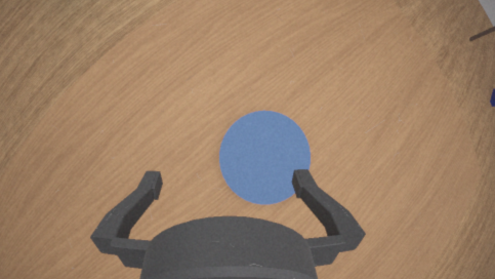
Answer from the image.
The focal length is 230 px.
How far is the coaster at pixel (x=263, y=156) from the end effector fingertips?
A: 30.9 cm
B: 8.2 cm
C: 16.0 cm
D: 4.2 cm
B
For alignment with the spot at pixel (x=261, y=150), is a left correction of the hand required?
A: Yes
B: No
B
What's the fingertip-to-target distance if the target is the spot at pixel (x=41, y=195)?
A: 24.2 cm
B: 8.7 cm
C: 14.5 cm
A
From the wrist camera, does the spot at pixel (x=333, y=11) show up left or right of the gripper?
A: left
B: right
B
How deep is the spot at pixel (x=261, y=150) relative to the fingertips, in the gripper's pointing direction?
A: 5.0 cm
B: 7.0 cm
B
